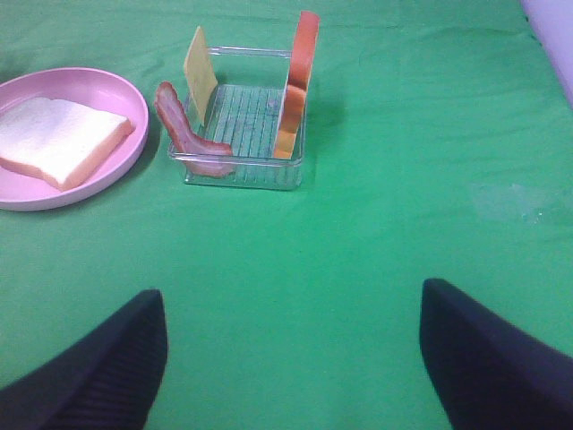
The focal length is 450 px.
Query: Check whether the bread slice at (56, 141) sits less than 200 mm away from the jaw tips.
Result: No
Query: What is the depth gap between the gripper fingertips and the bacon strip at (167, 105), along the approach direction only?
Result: Roughly 33.3 cm.
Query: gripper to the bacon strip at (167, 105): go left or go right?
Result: Left.
